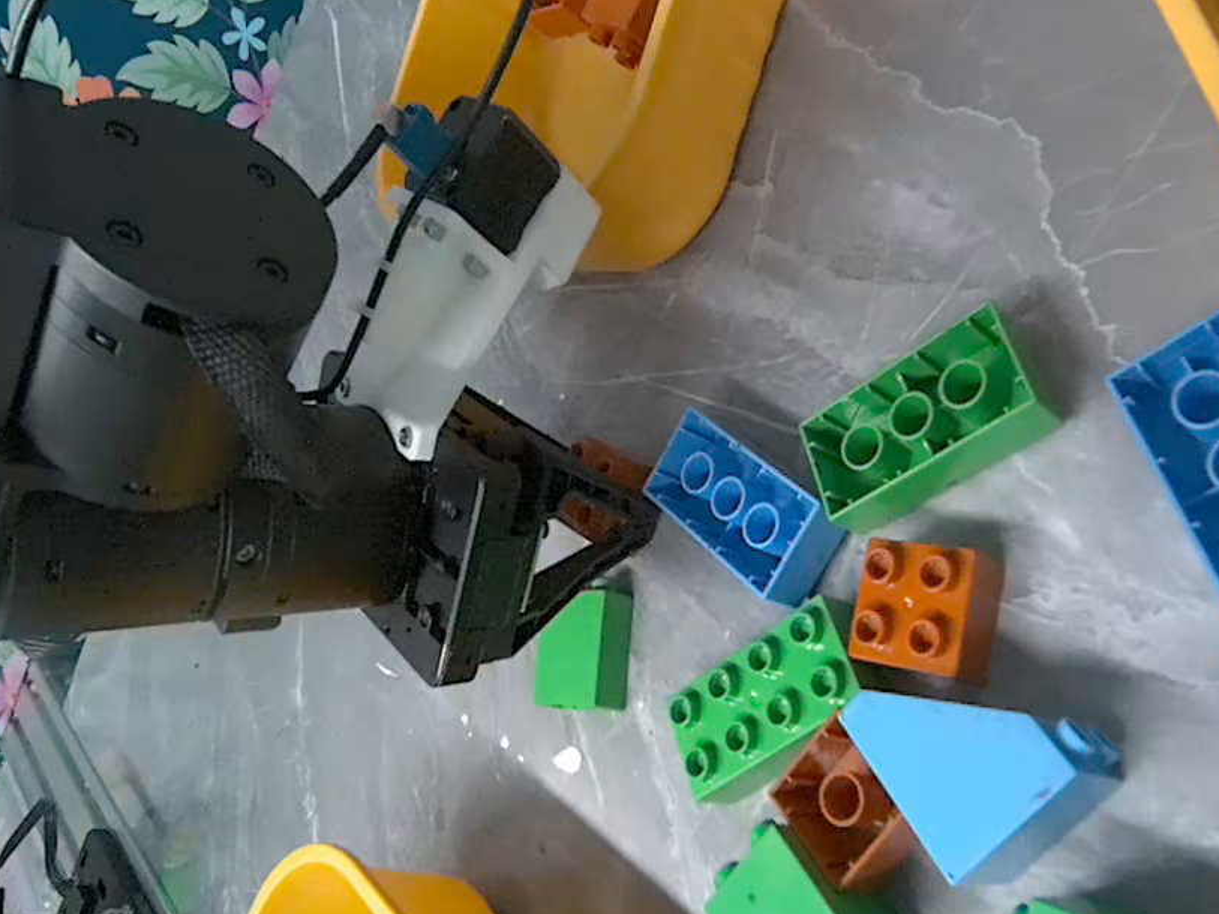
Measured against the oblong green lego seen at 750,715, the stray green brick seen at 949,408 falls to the right in the image.
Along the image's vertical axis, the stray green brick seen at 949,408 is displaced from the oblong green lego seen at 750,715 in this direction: up.
